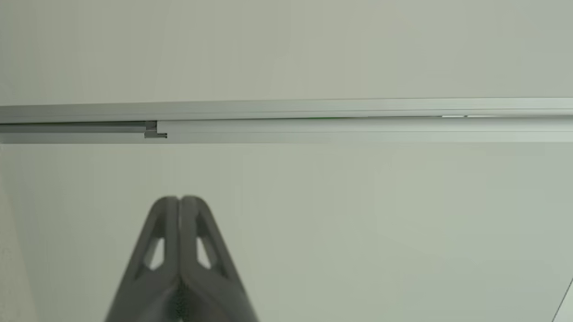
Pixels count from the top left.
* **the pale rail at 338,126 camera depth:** 28.6 inches
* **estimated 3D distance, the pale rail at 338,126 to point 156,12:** 12.6 inches
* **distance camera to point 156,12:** 23.2 inches
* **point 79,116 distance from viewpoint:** 24.8 inches
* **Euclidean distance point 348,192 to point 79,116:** 17.6 inches
